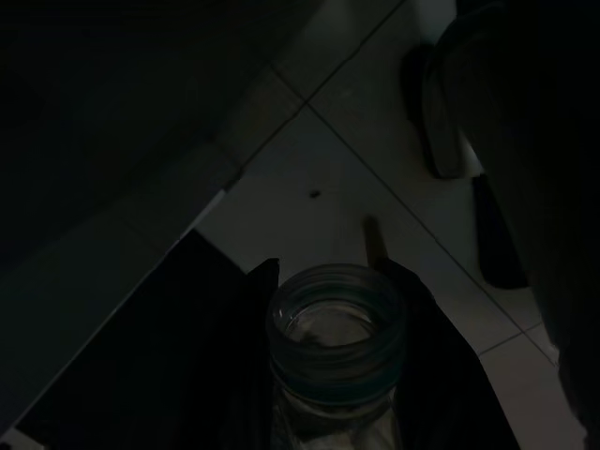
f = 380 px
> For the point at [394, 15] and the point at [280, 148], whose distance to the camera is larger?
point at [280, 148]
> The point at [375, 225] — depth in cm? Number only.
64.5
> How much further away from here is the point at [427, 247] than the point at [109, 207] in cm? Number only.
29.4
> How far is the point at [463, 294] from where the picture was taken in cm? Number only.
67.6
